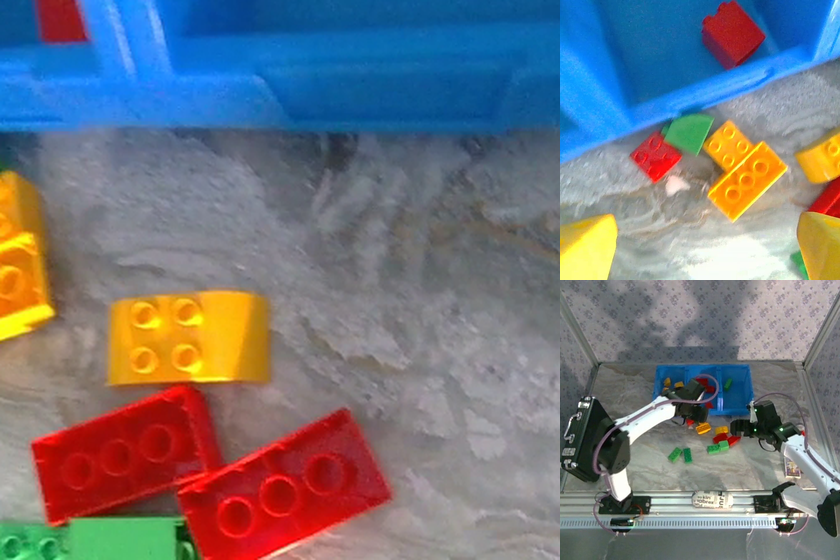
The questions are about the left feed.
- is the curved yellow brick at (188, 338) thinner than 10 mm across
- No.
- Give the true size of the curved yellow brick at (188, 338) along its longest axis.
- 60 mm.
